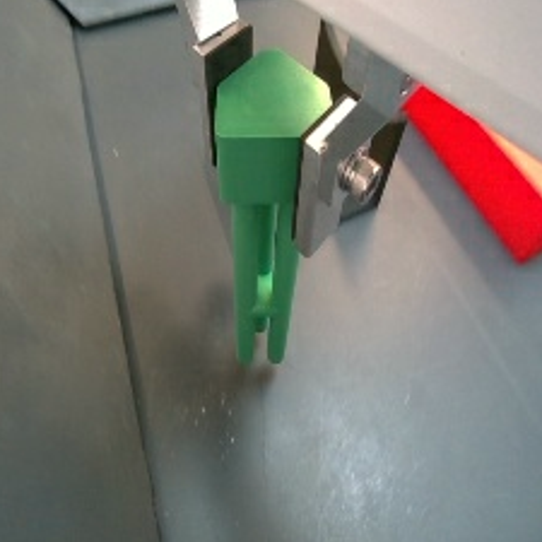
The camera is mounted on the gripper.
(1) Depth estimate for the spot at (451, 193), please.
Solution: 13.6 inches.
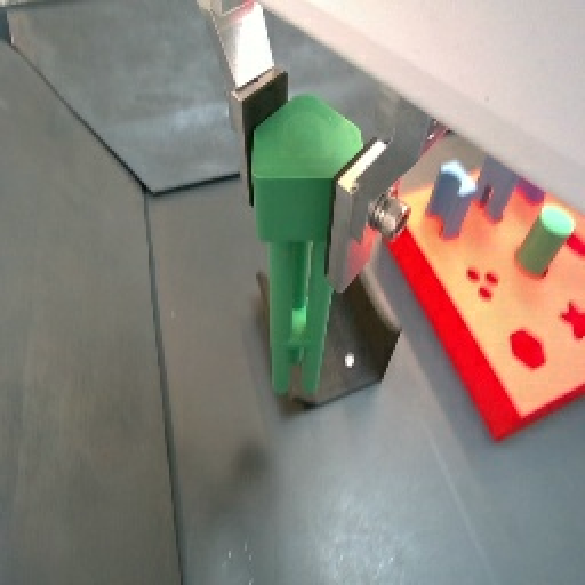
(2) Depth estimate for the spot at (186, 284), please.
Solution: 17.1 inches.
